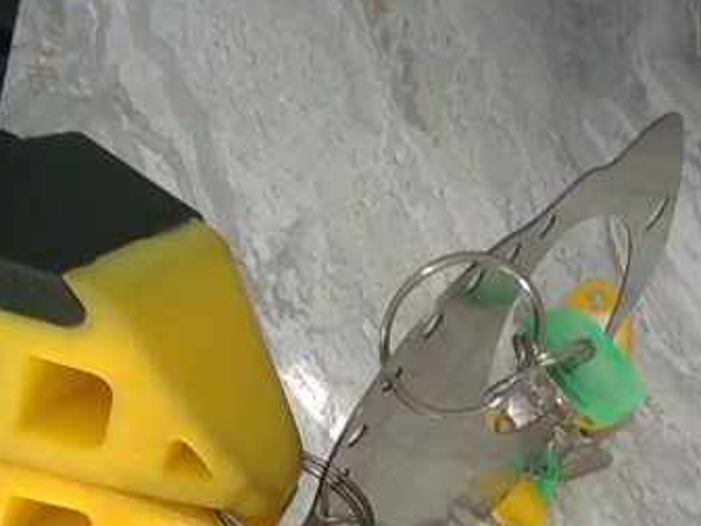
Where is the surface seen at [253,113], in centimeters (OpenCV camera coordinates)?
(-4.2, -6.4, 34.8)

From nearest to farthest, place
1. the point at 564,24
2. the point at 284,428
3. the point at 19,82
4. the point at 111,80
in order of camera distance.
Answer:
the point at 284,428
the point at 564,24
the point at 111,80
the point at 19,82

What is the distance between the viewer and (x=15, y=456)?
0.095 m

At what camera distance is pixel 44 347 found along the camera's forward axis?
9.0 cm

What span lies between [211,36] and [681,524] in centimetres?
27.0

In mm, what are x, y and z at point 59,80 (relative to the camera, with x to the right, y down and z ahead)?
(-145, -91, 402)

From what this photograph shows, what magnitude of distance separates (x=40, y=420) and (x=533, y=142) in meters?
0.233

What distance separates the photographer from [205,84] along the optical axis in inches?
14.24

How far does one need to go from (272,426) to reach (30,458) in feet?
0.101

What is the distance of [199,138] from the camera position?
35.9 cm

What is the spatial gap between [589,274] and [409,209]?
0.071 metres

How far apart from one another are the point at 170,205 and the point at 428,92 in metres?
0.214

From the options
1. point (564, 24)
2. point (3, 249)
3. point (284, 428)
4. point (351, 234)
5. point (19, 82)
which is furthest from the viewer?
point (19, 82)

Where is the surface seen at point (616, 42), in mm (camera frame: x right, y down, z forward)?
(92, -76, 287)

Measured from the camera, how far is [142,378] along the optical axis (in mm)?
92

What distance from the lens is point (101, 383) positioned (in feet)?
0.329

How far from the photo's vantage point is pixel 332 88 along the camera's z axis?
1.093ft

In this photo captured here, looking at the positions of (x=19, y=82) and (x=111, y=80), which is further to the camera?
(x=19, y=82)

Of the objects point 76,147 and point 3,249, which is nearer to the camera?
point 3,249

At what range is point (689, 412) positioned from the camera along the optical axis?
0.854 ft

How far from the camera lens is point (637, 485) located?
264 mm

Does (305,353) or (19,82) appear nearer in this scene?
(305,353)
